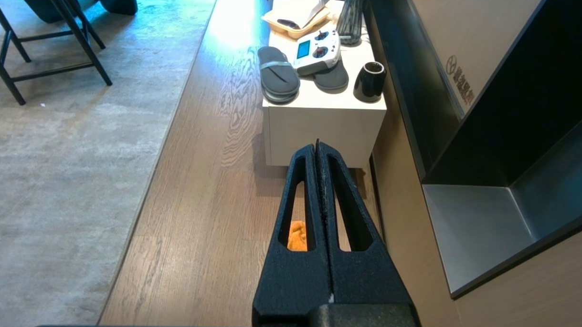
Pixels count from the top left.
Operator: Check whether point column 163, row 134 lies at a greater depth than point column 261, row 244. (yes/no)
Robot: yes
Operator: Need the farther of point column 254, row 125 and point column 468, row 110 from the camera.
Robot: point column 254, row 125
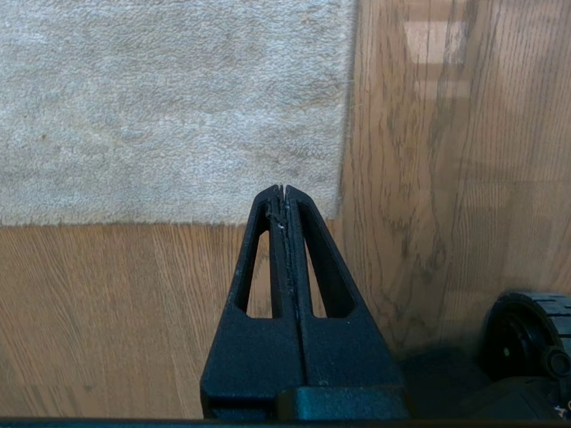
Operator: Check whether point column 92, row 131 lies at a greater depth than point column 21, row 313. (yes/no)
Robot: no
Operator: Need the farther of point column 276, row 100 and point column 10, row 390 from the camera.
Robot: point column 10, row 390
